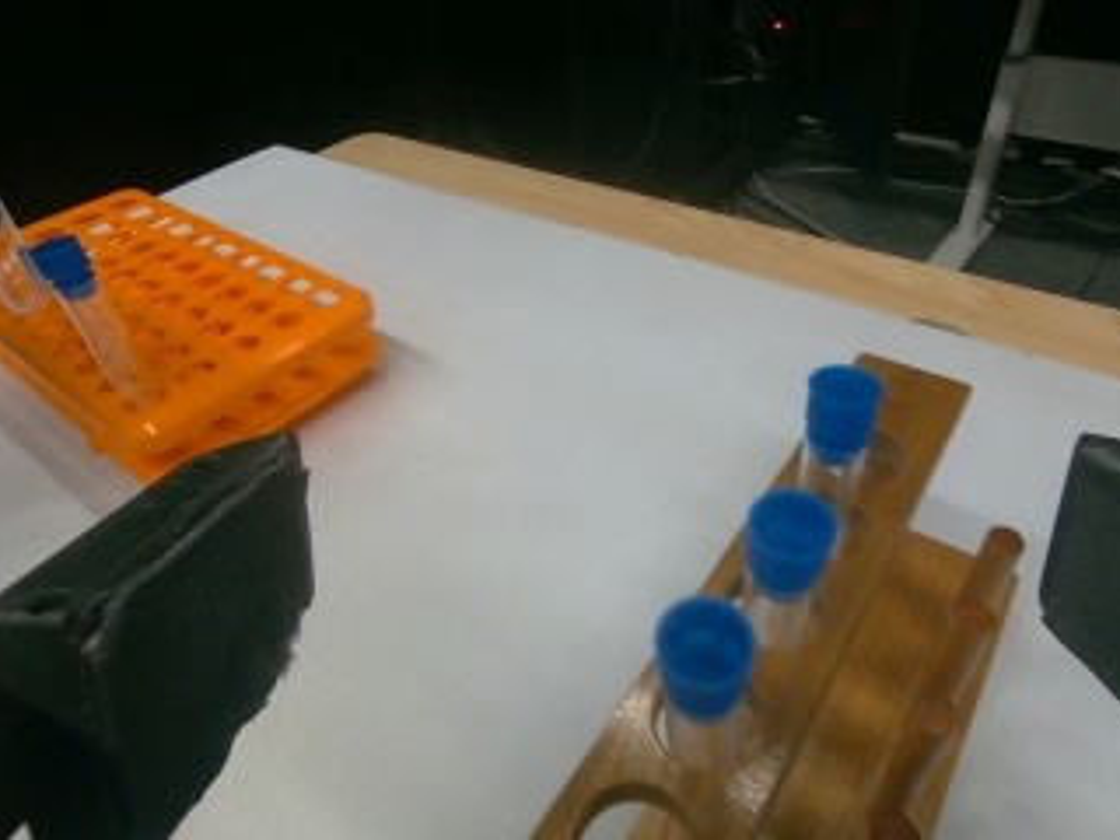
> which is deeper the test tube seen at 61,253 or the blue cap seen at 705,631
The more distant is the test tube.
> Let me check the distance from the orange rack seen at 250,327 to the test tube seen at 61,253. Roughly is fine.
Close to 9 cm.
